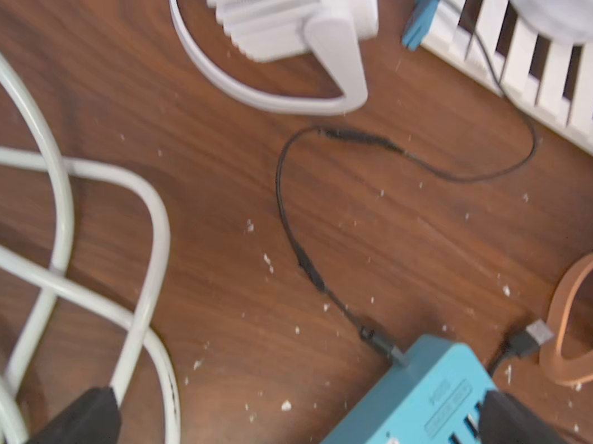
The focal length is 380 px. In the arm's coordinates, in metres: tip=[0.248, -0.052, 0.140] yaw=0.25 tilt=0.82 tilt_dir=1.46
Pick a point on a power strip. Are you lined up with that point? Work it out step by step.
Power strip: at (397, 430)
Where the gripper would land if lowered straight down: (215, 333)
Offset right in the picture ≈ 0.088 m
Offset up in the picture ≈ -0.043 m
Picture right, in the arm's axes = (cos(yaw), sin(yaw)) = (cos(0.25), sin(0.25)) = (0.969, 0.247)
Picture up, in the arm's axes = (-sin(yaw), cos(yaw)) = (-0.247, 0.969)
Move = offset right × picture right + offset up × picture up = 0.088 × (0.969, 0.247) + (-0.043) × (-0.247, 0.969) = (0.096, -0.020) m
Goal = tip + move = (0.248, -0.052) + (0.096, -0.020) = (0.344, -0.072) m
Distance to move = √(0.096² + (-0.020)²) = 0.098 m
Lined up (within 0.02 m)? 0.098 ≥ 0.02, so no
